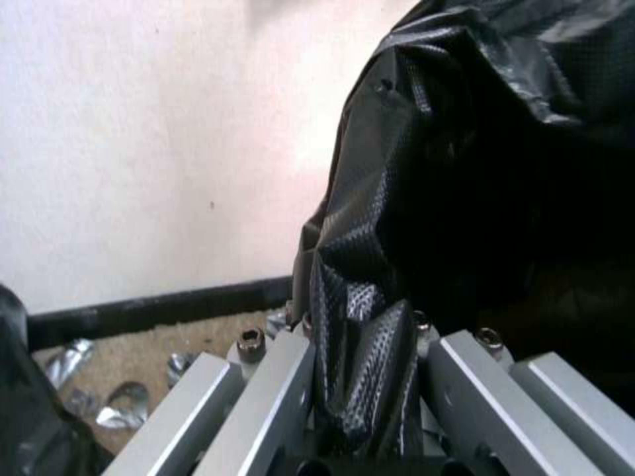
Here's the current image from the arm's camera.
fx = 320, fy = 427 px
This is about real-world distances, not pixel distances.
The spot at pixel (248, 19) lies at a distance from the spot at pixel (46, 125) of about 212 millimetres.
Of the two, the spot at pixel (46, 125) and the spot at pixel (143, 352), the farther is the spot at pixel (143, 352).
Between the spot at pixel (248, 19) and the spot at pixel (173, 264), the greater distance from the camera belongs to the spot at pixel (173, 264).
